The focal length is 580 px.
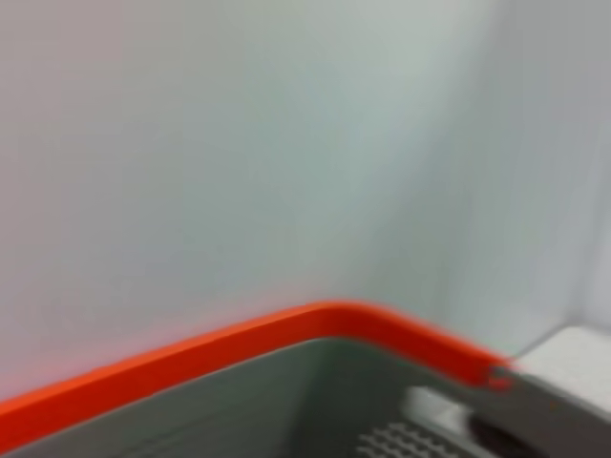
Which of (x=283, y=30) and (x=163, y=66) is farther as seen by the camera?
(x=283, y=30)

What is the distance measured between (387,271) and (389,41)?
18.3cm

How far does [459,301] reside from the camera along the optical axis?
0.584m

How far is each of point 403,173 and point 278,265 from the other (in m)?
0.133

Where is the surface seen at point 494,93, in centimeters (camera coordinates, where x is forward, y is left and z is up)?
(50.5, -16.8, 12.0)

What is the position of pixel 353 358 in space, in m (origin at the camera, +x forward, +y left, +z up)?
(0.409, -0.038, -0.088)

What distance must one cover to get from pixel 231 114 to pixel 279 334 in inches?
5.84

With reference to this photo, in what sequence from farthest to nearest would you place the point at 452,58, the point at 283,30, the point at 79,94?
the point at 452,58 > the point at 283,30 > the point at 79,94

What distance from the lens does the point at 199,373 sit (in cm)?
35.2

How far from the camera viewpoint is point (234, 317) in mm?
375

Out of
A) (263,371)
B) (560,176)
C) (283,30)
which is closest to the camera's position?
(283,30)

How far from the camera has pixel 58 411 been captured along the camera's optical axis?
29.9cm

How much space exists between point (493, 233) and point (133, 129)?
41.1 cm

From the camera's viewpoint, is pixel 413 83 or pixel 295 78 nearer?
pixel 295 78

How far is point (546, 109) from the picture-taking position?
581 mm

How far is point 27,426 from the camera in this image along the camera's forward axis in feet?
0.953

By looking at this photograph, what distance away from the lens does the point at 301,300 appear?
0.413 m

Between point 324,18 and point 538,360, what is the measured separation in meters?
0.559

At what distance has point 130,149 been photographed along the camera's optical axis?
29.1 cm

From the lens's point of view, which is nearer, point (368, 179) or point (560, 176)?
point (368, 179)

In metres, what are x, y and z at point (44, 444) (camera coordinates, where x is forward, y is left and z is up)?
(0.298, 0.129, -0.107)

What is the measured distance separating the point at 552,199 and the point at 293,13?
0.448m

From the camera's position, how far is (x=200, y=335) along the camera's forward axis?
35.9cm
